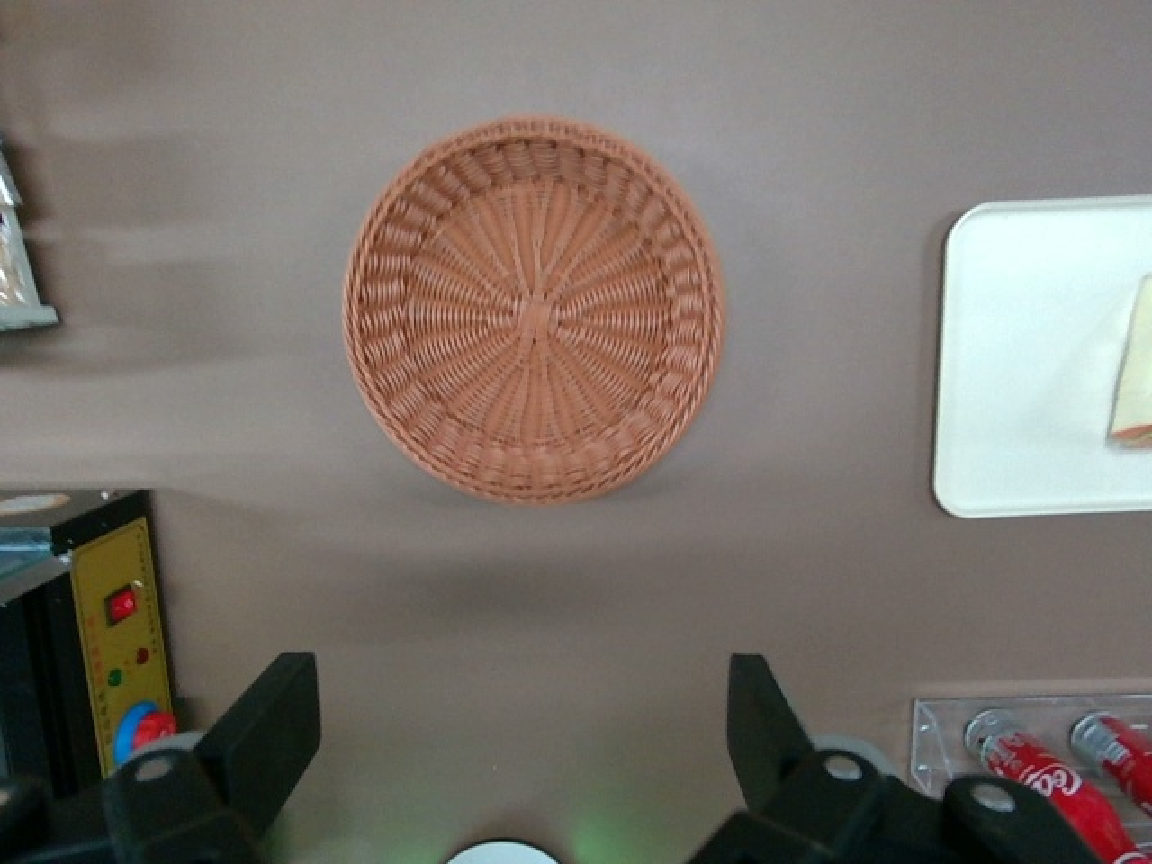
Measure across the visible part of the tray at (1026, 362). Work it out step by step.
Real size ≈ 26.7 cm
Edges: (1042, 202), (1042, 513)
Size in the image = 513 - 202 = 311 px
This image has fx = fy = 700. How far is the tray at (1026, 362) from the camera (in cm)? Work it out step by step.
Distance from the camera = focal length × real size / size in the image = 700 × 26.7 / 311 = 60.1 cm
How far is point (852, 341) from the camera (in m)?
0.591
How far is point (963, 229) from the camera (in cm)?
57.2
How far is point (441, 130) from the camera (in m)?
0.559
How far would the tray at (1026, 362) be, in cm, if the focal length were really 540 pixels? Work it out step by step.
Distance from the camera = focal length × real size / size in the image = 540 × 26.7 / 311 = 46.4 cm
